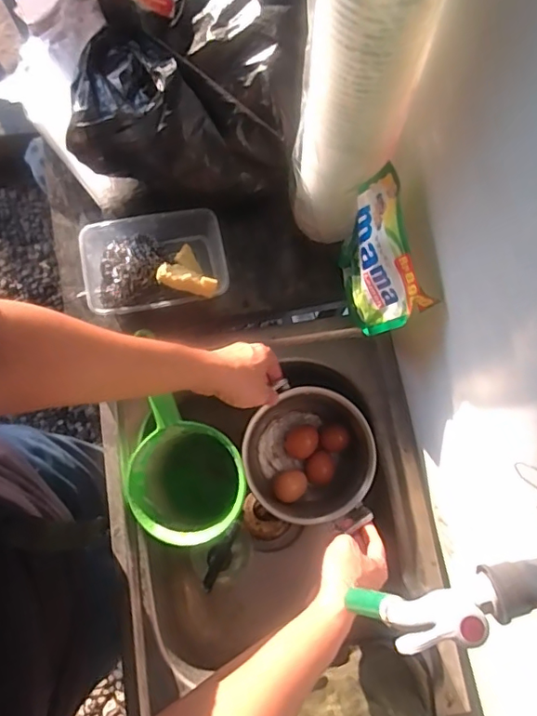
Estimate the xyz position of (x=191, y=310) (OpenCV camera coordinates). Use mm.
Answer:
(-99, -62, 684)

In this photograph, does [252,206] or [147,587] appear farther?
[252,206]

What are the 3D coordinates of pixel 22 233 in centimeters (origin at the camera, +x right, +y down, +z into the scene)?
(-66.4, -33.5, 143.5)

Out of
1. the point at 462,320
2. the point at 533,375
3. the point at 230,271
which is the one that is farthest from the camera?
the point at 230,271

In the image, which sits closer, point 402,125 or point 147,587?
point 402,125

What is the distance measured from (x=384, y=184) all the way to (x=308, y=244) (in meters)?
0.201

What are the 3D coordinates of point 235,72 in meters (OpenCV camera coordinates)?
(-0.039, -0.337, 0.628)

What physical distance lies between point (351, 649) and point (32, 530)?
461mm

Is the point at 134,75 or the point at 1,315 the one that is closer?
the point at 1,315

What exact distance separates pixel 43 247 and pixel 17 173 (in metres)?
0.215

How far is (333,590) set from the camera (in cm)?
51.7

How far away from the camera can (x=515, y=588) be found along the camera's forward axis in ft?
1.202

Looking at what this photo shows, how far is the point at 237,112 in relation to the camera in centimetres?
62.3

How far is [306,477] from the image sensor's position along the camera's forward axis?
0.776 meters

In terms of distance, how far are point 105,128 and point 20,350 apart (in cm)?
34.7

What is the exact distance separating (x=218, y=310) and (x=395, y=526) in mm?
356

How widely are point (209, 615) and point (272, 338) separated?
1.236 feet

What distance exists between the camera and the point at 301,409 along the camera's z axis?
2.605 feet

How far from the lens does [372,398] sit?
2.315 ft

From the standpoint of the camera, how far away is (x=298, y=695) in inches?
16.00

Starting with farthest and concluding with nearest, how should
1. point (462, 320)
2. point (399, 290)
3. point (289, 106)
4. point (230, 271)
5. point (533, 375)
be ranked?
point (230, 271), point (289, 106), point (399, 290), point (462, 320), point (533, 375)

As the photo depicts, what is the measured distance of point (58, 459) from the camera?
0.652 meters

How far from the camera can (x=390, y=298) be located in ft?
1.804
